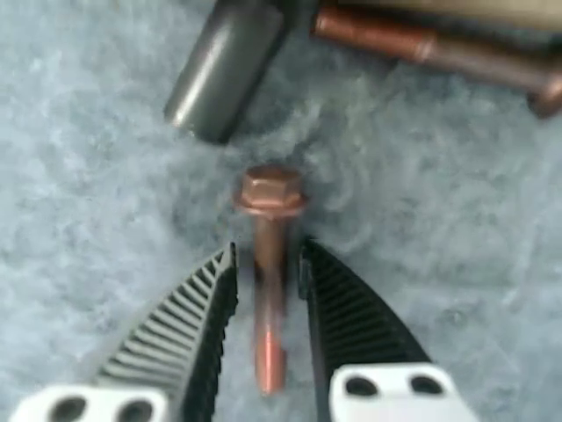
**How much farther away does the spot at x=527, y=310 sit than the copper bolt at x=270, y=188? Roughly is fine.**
about 22 millimetres

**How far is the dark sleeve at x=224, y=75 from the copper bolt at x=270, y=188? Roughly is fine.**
about 31 millimetres

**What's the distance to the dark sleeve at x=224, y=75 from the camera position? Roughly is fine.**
about 90 millimetres

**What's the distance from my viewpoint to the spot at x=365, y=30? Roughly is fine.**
about 94 millimetres

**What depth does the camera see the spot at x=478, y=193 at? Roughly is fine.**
about 113 millimetres

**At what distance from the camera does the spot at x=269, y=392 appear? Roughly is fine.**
about 129 millimetres

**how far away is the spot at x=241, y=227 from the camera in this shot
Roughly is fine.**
about 116 millimetres

